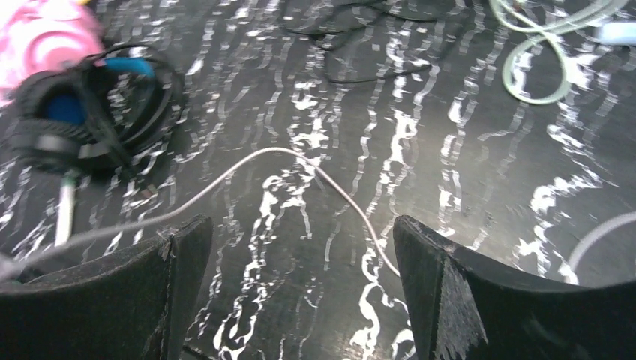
1. How far am I from the black-and-blue headphones, measured at the fingertips?
a. 40.3 centimetres b. 27.9 centimetres
a. 40.3 centimetres
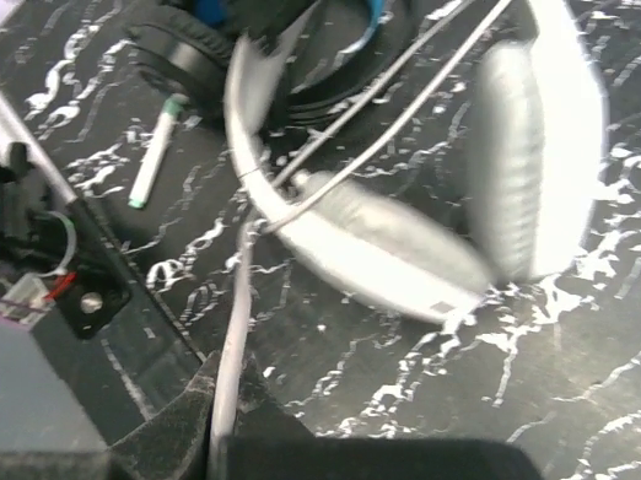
2. How far am I from the black-and-blue headphones, measured at the fingertips?
a. 33.7 centimetres b. 11.1 centimetres c. 58.7 centimetres d. 19.3 centimetres
a. 33.7 centimetres
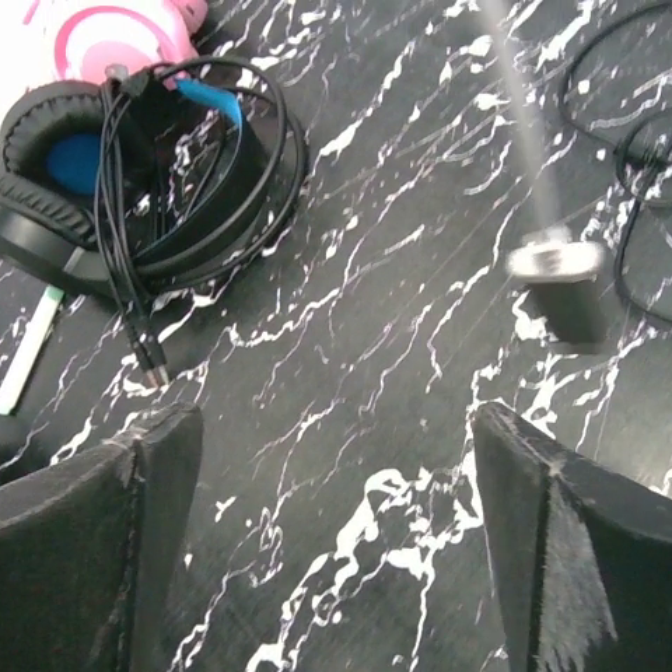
3. How far am I from the pink headphones, measured at the fingertips?
a. 9.7 centimetres b. 40.8 centimetres c. 15.7 centimetres d. 25.3 centimetres
b. 40.8 centimetres
